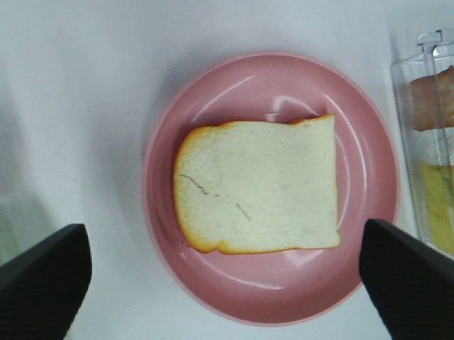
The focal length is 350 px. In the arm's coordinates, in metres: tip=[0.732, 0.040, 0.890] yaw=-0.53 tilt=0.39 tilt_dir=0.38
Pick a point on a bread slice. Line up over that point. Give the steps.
Bread slice: at (256, 187)
Going straight down, the gripper lands at: (175, 187)
Gap right in the picture ≈ 0.060 m
Gap up in the picture ≈ -0.001 m
Picture right, in the arm's axes = (cos(yaw), sin(yaw)) = (cos(-0.53), sin(-0.53)) = (0.863, -0.506)
Picture up, in the arm's axes = (-sin(yaw), cos(yaw)) = (0.506, 0.863)
Move = gap right · picture right + gap up · picture up = 0.060 · (0.863, -0.506) + (-0.001) · (0.506, 0.863) = (0.051, -0.031) m
New position = tip + move = (0.732, 0.040) + (0.051, -0.031) = (0.783, 0.009) m
Distance to move = √(0.051² + (-0.031)²) = 0.060 m
Lined up already (within 0.02 m)? 0.060 ≥ 0.02, so no
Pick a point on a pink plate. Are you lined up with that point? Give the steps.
Pink plate: at (291, 286)
Going straight down, the gripper lands at: (175, 187)
Gap right in the picture ≈ 0.097 m
Gap up in the picture ≈ -0.087 m
Picture right, in the arm's axes = (cos(yaw), sin(yaw)) = (cos(-0.53), sin(-0.53)) = (0.863, -0.506)
Picture up, in the arm's axes = (-sin(yaw), cos(yaw)) = (0.506, 0.863)
Move = gap right · picture right + gap up · picture up = 0.097 · (0.863, -0.506) + (-0.087) · (0.506, 0.863) = (0.040, -0.124) m
New position = tip + move = (0.732, 0.040) + (0.040, -0.124) = (0.772, -0.084) m
Distance to move = √(0.040² + (-0.124)²) = 0.130 m
Lined up (within 0.02 m)? 0.130 ≥ 0.02, so no
